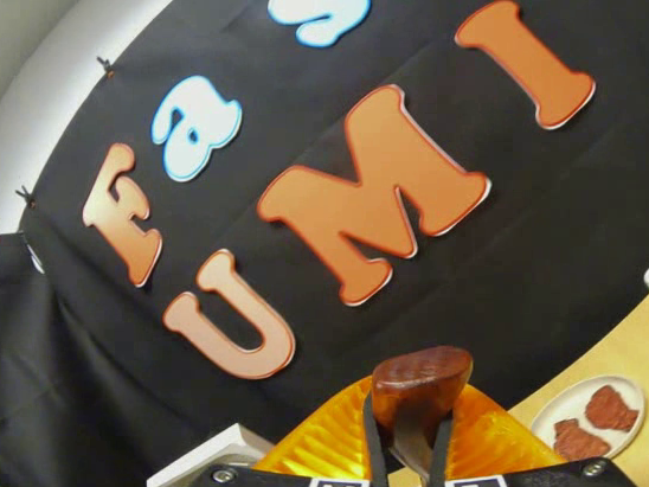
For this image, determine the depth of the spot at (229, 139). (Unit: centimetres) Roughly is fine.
76
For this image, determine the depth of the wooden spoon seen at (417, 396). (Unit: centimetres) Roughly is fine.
10
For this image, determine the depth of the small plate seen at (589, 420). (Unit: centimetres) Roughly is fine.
41
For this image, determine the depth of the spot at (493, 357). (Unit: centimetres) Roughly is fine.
69
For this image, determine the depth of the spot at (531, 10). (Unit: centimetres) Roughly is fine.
54
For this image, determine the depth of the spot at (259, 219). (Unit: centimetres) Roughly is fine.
77
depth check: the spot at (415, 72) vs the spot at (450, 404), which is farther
spot at (415, 72)
